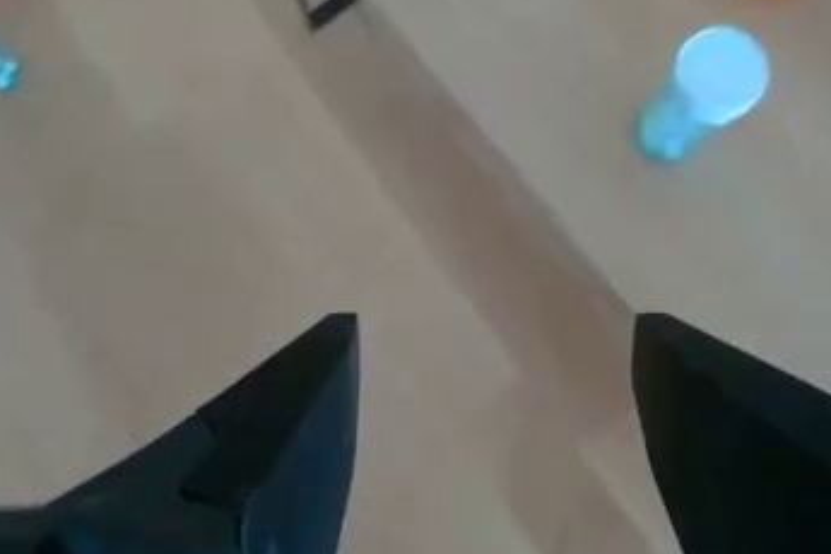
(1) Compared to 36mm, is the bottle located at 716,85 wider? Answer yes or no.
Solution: No
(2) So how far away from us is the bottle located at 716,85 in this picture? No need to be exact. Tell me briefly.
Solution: Roughly 217mm.
